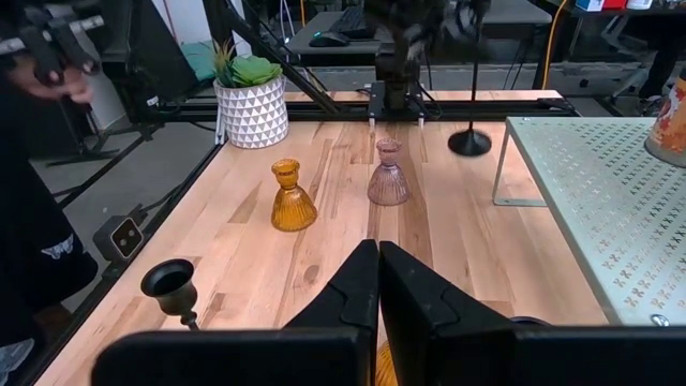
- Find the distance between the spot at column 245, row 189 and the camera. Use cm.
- 60.7 centimeters
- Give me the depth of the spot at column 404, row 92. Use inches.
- 30.5 inches
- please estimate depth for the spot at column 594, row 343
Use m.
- 0.036 meters
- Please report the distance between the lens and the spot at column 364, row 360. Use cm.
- 3.7 centimeters
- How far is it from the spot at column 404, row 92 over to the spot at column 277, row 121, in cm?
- 28.7 centimeters
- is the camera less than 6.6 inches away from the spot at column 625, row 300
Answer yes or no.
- No
